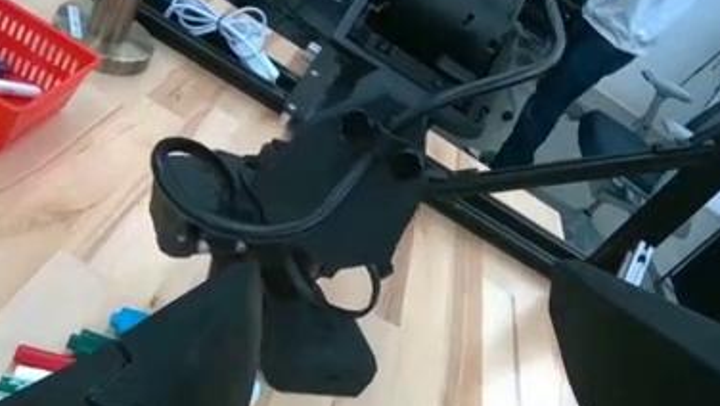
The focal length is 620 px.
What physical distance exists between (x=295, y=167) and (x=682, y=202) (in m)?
0.573

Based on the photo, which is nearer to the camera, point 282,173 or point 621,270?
point 282,173

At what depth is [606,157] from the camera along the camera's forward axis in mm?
673

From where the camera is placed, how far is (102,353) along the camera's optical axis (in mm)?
71

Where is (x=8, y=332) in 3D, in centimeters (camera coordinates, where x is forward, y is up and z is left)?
(36.3, -7.6, 20.6)

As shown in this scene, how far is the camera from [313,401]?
44.6cm

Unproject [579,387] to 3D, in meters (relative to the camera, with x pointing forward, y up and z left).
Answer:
(0.098, -0.029, -0.034)

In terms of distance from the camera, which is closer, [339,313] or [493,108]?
[493,108]

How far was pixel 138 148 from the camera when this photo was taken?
53.8cm

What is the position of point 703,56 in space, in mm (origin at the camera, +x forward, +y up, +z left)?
(3977, 950, -2225)

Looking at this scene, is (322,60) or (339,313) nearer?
(339,313)

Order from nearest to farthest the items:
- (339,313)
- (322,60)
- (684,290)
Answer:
1. (339,313)
2. (322,60)
3. (684,290)

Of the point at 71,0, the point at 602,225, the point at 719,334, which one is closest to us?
the point at 719,334

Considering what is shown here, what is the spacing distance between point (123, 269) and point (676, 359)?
42.0cm

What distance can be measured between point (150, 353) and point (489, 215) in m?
0.717

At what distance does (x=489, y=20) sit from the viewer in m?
0.290

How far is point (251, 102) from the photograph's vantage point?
0.689m

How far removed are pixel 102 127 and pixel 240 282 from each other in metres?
0.487

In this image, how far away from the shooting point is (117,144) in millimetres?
525

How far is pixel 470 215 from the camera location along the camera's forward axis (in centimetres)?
73.6

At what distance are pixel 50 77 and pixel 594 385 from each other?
0.525 metres

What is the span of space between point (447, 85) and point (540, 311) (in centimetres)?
47.1

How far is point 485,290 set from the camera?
671 mm
